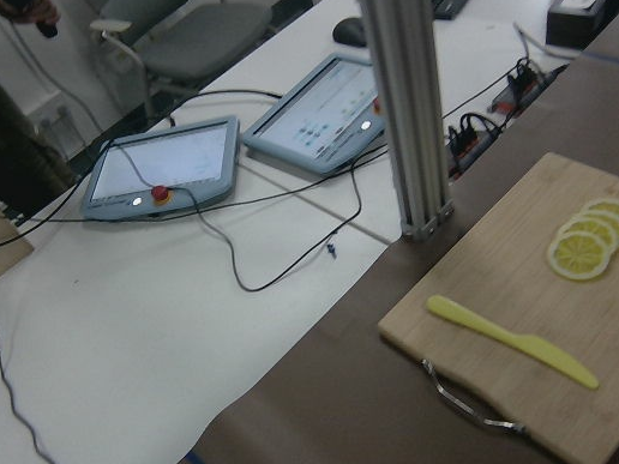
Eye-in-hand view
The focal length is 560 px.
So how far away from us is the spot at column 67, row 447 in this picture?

680 mm

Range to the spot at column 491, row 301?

584 mm

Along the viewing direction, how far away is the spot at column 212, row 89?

1027 mm

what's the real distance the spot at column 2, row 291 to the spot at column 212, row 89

504 mm

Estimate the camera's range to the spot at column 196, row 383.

704 mm

